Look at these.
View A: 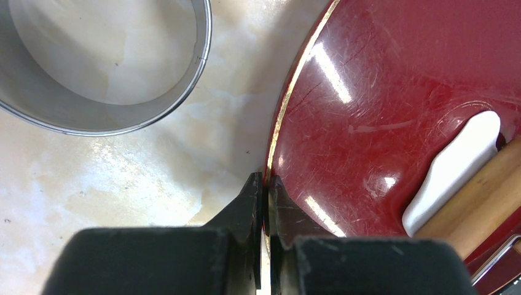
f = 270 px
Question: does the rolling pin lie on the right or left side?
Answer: right

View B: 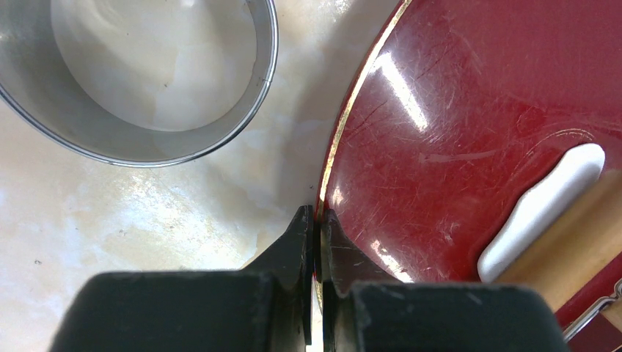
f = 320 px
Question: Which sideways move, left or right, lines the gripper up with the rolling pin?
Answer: right

